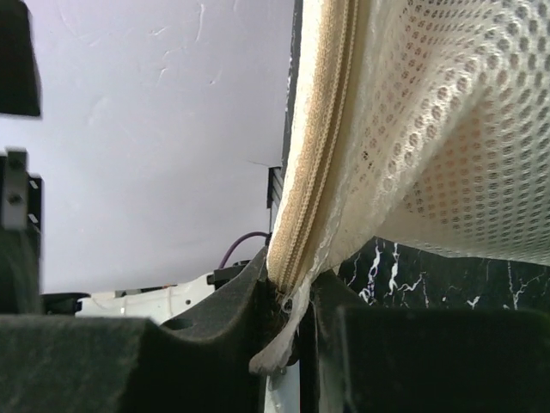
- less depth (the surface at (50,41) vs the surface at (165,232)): surface at (50,41)
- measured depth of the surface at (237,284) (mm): 100
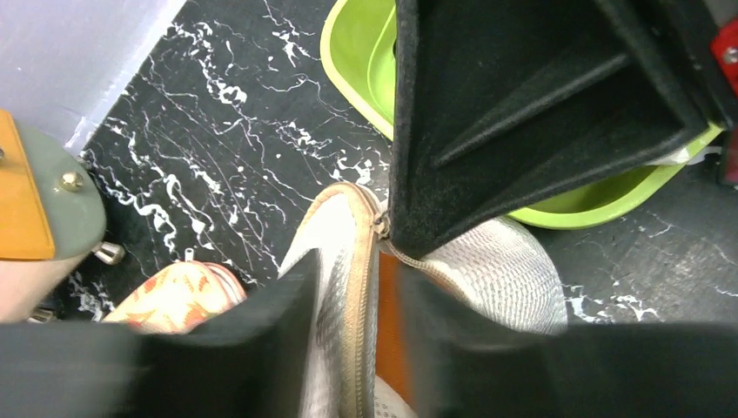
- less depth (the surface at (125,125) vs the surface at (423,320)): surface at (423,320)
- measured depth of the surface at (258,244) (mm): 385
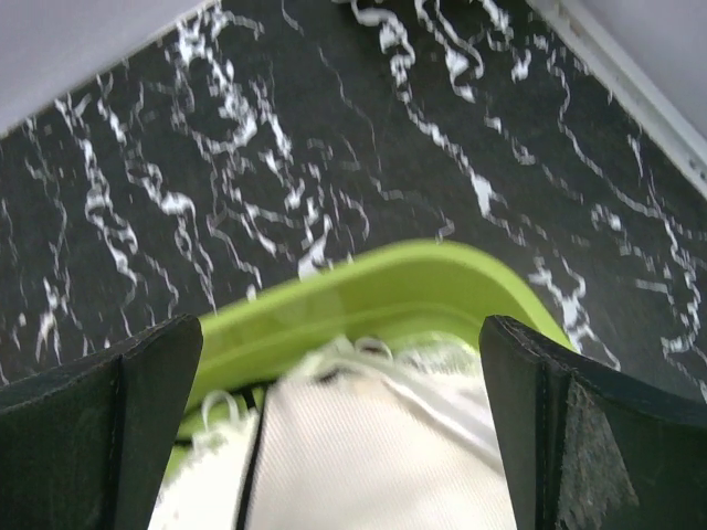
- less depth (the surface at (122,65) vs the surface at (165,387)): surface at (165,387)
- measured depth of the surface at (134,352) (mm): 107
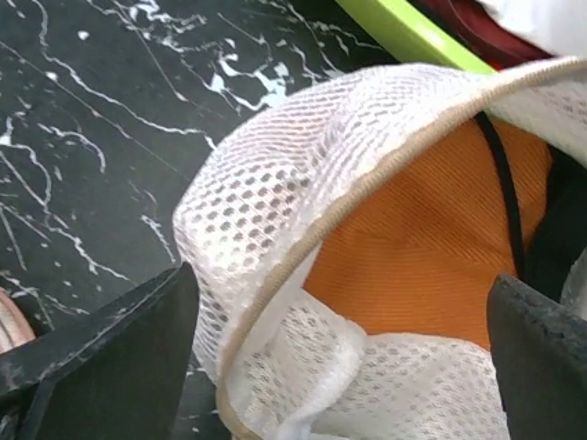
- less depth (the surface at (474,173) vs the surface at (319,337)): surface at (319,337)
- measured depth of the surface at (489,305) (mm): 142
